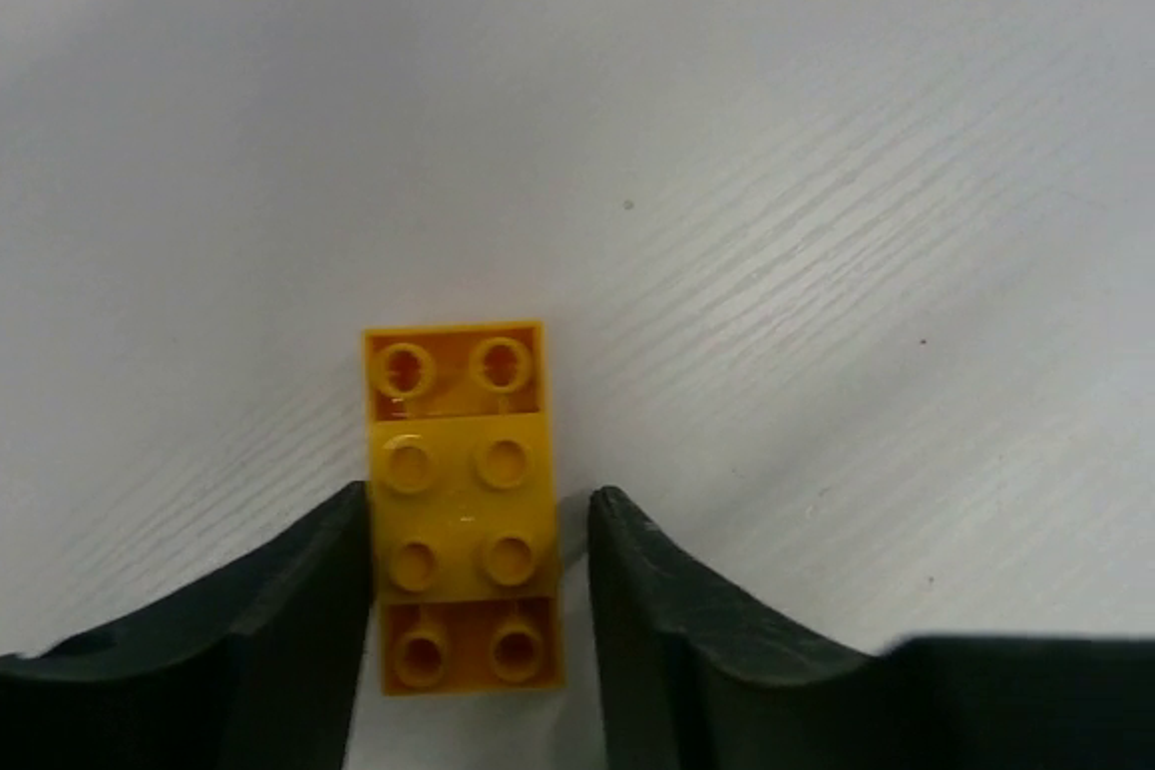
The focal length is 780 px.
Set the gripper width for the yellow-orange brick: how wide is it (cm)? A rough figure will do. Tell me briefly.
Roughly 3 centimetres.
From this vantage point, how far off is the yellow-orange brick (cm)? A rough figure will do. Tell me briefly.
13 centimetres from the camera.
